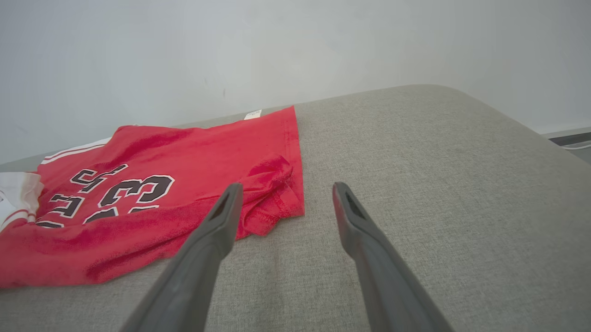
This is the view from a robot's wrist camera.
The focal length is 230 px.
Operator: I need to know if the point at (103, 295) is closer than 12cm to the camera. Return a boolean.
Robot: False
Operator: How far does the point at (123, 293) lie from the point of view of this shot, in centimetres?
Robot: Close to 16.4cm.
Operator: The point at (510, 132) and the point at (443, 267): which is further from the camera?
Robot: The point at (510, 132).
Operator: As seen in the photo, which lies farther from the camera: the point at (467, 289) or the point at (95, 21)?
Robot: The point at (95, 21), it's more distant.
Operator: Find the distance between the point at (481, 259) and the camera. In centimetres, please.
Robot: Approximately 14.7cm.
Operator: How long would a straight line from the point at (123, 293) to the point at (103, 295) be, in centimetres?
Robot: Roughly 1.6cm in a straight line.
